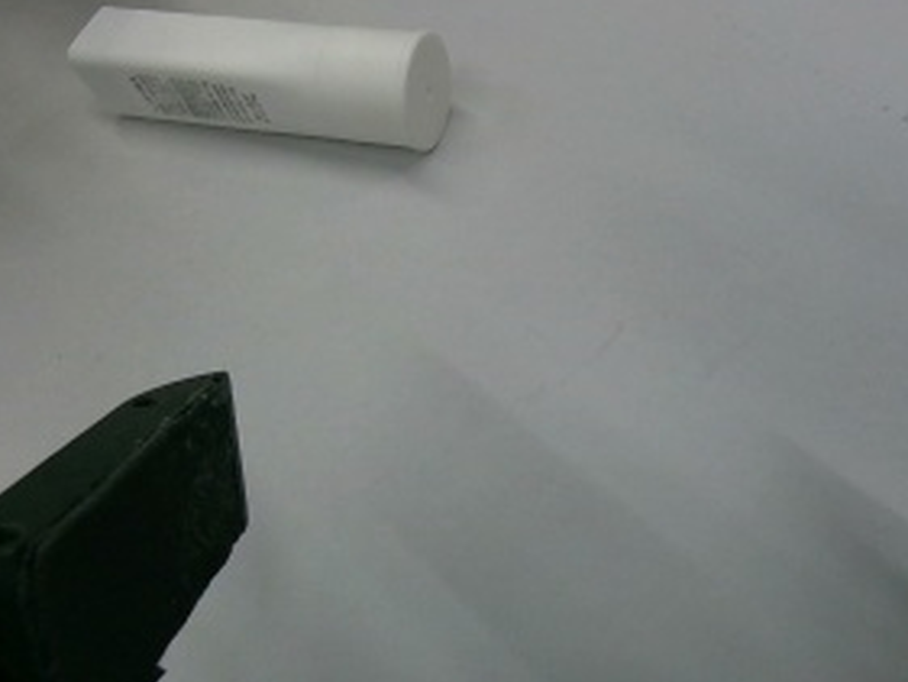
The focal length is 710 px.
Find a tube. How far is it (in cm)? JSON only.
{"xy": [260, 82], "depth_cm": 15.3}
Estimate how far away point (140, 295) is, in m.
0.152
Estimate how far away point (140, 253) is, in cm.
15.8
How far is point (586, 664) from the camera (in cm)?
10.8
